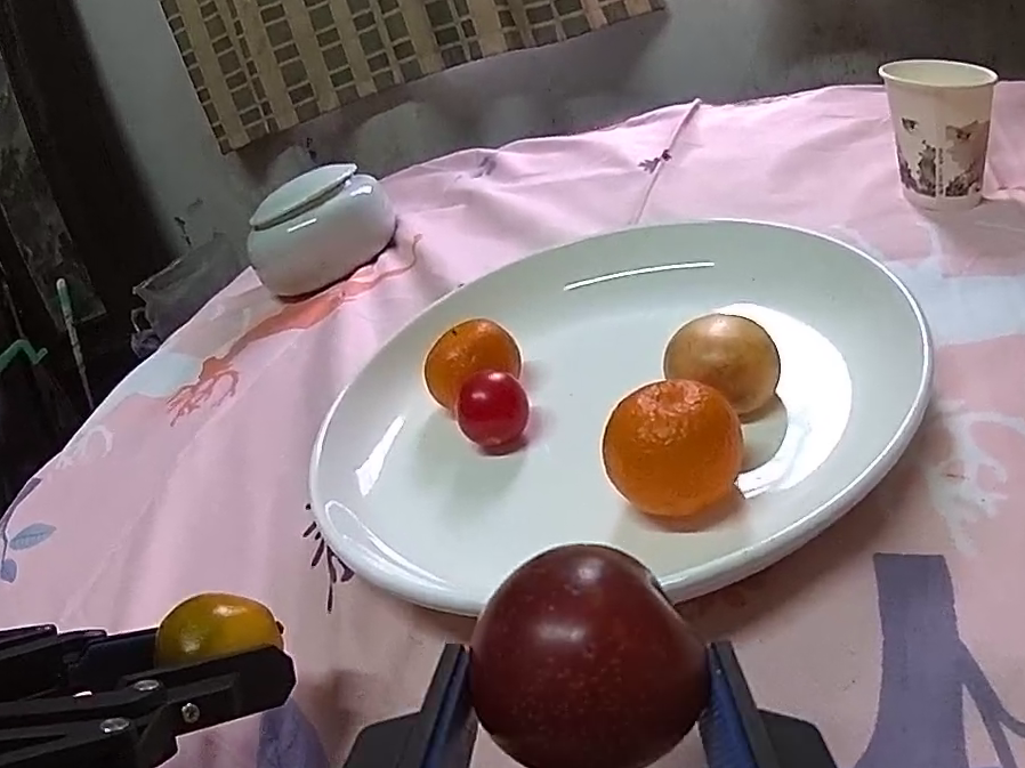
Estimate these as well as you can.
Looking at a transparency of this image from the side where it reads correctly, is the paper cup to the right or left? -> right
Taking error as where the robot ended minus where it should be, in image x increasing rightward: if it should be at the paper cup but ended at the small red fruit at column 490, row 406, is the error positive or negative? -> negative
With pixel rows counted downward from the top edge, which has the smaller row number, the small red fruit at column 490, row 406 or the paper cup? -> the paper cup
